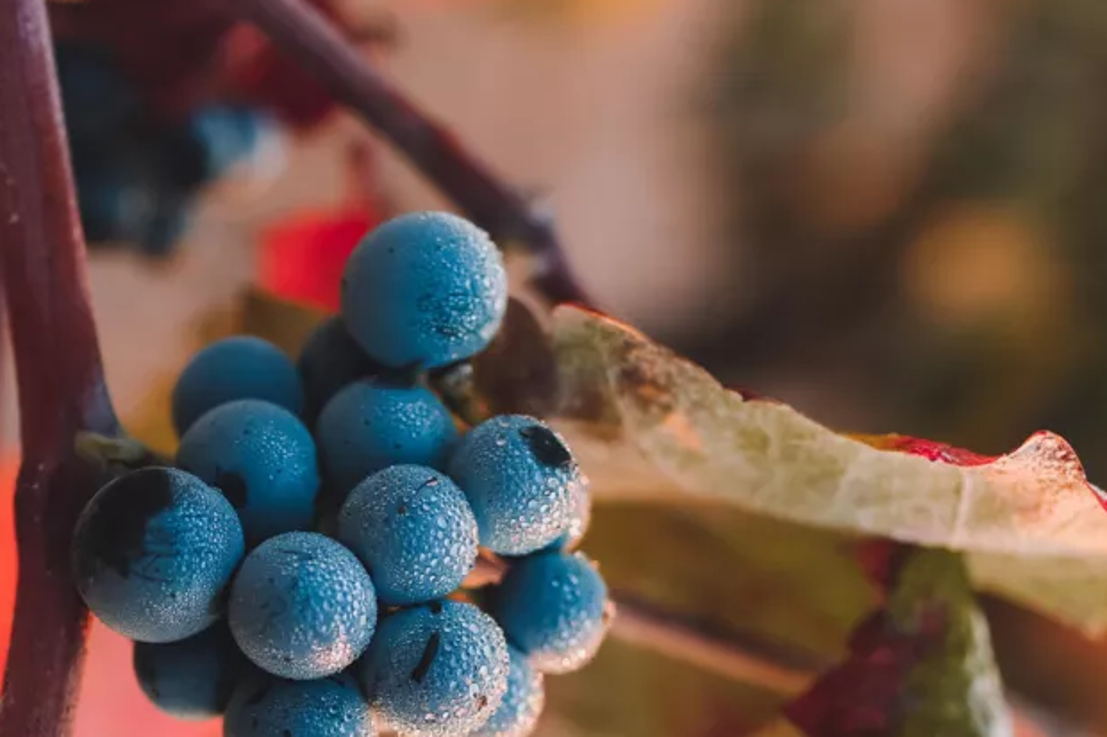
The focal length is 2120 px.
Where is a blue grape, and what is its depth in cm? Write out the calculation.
Position in the image: (158, 554)
Endpoints: (124, 636), (190, 473)
Apparent size = sqrt((190 - 124)^2 + (636 - 473)^2) = 176 px
Real size: about 1.3 cm
Depth = focal length * real size / apparent size = 2120 * 1.3 / 176 = 15.7 cm
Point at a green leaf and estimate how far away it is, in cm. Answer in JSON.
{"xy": [840, 475], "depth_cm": 18.0}
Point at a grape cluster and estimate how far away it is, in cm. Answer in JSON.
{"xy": [350, 538], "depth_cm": 16.4}
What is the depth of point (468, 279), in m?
0.17
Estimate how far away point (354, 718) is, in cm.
16.4
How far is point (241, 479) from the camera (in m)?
0.17
